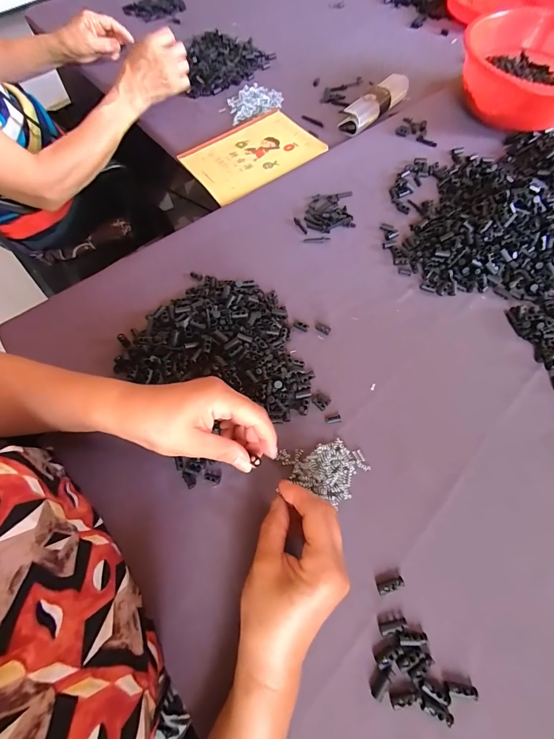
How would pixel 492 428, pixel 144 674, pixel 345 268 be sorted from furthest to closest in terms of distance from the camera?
1. pixel 345 268
2. pixel 492 428
3. pixel 144 674

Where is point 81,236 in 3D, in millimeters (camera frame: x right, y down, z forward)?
(-431, -292, 715)

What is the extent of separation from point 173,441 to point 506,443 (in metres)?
0.346

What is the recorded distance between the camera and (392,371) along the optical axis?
380mm

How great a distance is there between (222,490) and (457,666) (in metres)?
0.254

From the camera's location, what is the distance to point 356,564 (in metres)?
0.304

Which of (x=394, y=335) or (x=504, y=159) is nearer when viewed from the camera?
(x=394, y=335)

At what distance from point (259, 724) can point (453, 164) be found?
0.712m

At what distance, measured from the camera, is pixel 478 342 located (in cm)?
39.8

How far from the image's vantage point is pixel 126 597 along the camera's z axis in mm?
254

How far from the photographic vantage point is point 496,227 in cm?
42.3

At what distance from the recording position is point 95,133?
53.4 centimetres

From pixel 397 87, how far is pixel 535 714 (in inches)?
34.52

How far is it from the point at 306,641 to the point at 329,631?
0.211ft

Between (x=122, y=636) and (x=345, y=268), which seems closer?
(x=122, y=636)

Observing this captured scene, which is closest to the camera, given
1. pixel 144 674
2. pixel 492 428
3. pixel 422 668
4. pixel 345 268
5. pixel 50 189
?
pixel 144 674

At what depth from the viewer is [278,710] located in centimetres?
21.9

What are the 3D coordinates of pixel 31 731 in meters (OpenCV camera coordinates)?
(-0.124, 0.182, 0.161)

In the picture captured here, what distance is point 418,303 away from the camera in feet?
1.375

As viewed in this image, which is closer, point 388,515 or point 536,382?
point 388,515

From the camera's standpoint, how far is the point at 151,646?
0.257 meters

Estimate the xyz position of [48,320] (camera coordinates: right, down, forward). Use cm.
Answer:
(-29.7, -6.3, 42.2)

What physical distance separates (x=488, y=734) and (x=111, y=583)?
1.051ft
